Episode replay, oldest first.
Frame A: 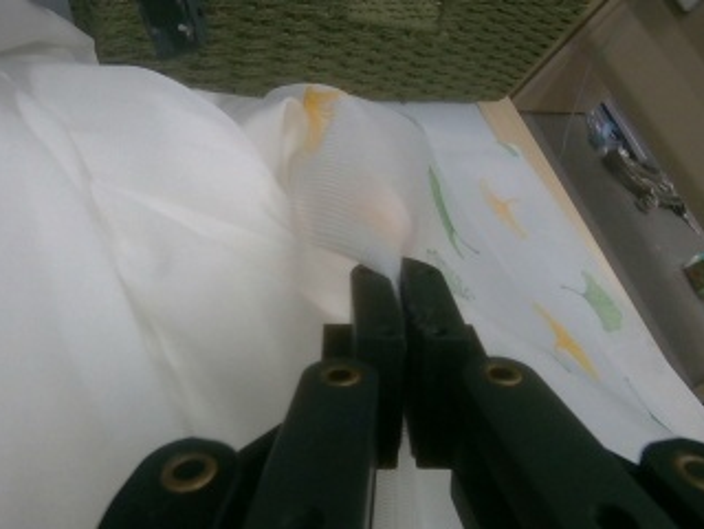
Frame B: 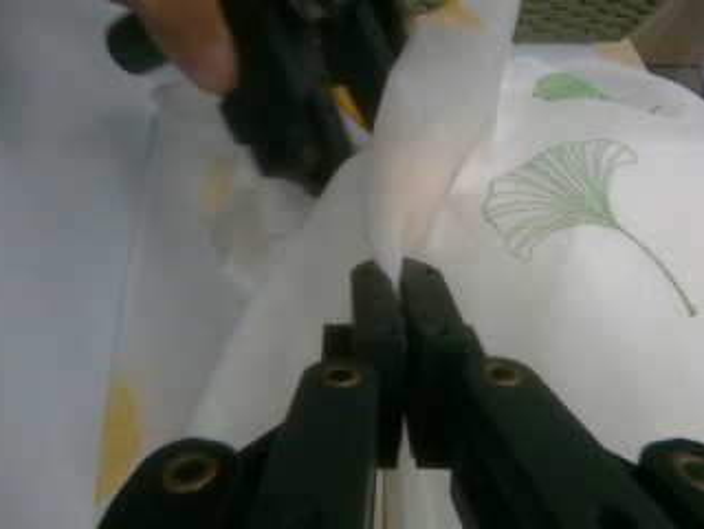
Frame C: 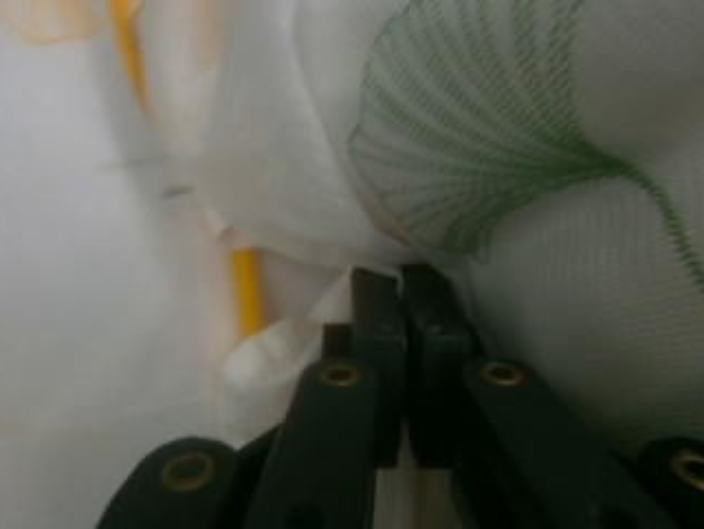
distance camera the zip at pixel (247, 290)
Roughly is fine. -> 104 mm
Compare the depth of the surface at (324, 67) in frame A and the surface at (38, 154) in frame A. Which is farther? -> the surface at (324, 67) in frame A
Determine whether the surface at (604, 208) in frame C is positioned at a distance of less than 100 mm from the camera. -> yes
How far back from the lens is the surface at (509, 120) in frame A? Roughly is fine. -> 468 mm
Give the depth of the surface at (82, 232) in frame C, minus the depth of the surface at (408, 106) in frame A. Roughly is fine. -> -289 mm
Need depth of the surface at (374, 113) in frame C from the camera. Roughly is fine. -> 77 mm
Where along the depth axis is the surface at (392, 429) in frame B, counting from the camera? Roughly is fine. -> 78 mm
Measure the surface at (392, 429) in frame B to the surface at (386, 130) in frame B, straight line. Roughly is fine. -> 81 mm
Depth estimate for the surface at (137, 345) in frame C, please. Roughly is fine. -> 109 mm
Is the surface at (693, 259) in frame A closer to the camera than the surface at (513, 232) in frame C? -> no
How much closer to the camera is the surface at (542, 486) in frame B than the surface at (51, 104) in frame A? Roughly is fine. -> 151 mm
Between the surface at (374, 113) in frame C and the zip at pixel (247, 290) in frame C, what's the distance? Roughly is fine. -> 48 mm
